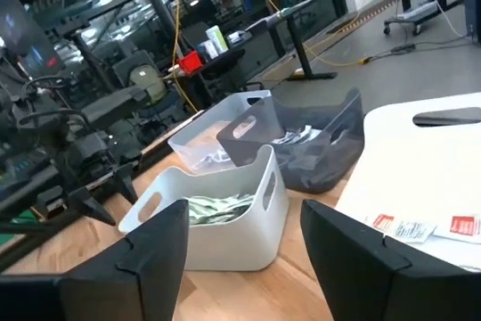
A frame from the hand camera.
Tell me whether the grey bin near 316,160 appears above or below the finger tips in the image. above
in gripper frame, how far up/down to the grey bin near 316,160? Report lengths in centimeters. down 7.0
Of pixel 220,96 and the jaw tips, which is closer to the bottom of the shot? the jaw tips
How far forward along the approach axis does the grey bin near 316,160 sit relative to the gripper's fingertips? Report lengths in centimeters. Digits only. 23.9
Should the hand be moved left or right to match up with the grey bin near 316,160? right
